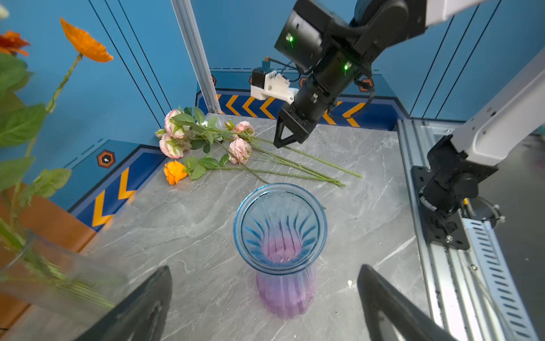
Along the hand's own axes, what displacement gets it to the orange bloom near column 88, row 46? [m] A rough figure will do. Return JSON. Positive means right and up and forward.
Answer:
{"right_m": -0.23, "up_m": 0.11, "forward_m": 0.24}
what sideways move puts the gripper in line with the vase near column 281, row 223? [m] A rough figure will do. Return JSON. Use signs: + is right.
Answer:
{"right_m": 0.02}
